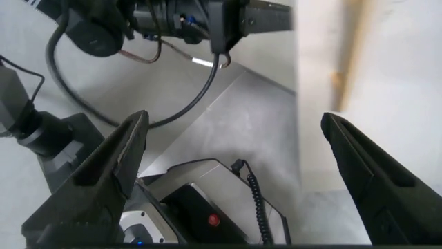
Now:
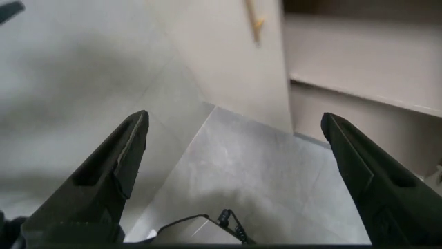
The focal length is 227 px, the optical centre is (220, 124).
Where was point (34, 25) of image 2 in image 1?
out of view
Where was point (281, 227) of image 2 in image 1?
[290, 196]
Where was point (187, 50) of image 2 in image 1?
out of view
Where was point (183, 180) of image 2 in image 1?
[199, 136]
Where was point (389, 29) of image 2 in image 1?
out of view
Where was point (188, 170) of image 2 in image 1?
[206, 128]
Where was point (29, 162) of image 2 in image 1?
[59, 66]
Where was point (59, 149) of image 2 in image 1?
[88, 62]
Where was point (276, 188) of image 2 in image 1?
[293, 158]
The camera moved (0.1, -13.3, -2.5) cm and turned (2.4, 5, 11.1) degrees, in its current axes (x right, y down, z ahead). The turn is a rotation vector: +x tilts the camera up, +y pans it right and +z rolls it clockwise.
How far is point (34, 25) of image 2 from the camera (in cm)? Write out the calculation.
Same point in image 1: out of view, so can't triangulate
Depth ≈ 46.8 cm
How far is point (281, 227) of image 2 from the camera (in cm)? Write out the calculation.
Same point in image 1: (290, 196)
Lens distortion: small
With the camera's turn undone = (290, 196) rotated by (-2.4, -5, -11.1) degrees = (283, 192)
Disparity in y = 192 - 227 = -35 px
Pixels from centre = 192 - 124 = 68 px
Depth = (focal length × move down - pixels from centre × move ahead) / disparity = (227 × (-13.3) - 68 × (-2.5)) / (-35) = (-3019.1 - (-170)) / (-35) = -2849.1 / (-35) = 81.4 cm
